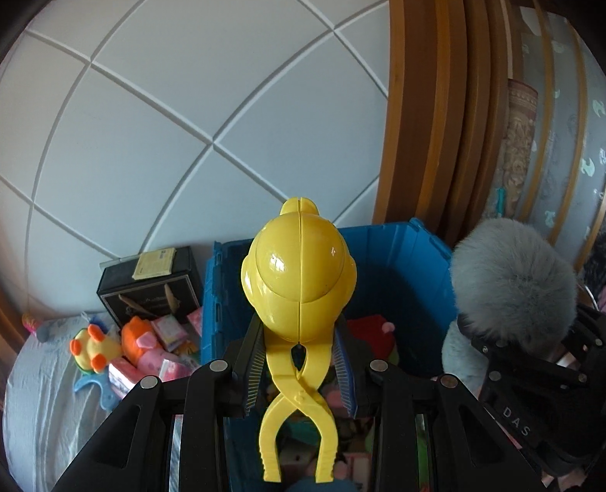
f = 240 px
<question>Tell me the distance between the camera and the yellow duck-shaped clamp toy at pixel (300, 272). In cm, please.</question>
<answer>9.0 cm</answer>
<question>I need the actual distance from the yellow duck-shaped clamp toy at pixel (300, 272) to the orange-and-pink toy at pixel (142, 342), not the on-screen one. In cm, please.</question>
<answer>52.3 cm</answer>
<question>How far off is the black box at pixel (150, 292) from whoever took this picture (cm)?</question>
<answer>46.2 cm</answer>
<question>dist the surface at (191, 211) to the black box at pixel (150, 292) (cm)?</question>
<answer>21.9 cm</answer>
<question>Depth to the orange-and-pink toy at pixel (142, 342), please. In cm, please.</question>
<answer>40.9 cm</answer>
<question>Please tell me the depth of the surface at (344, 143) as seen from the camera. In cm, please.</question>
<answer>50.1 cm</answer>
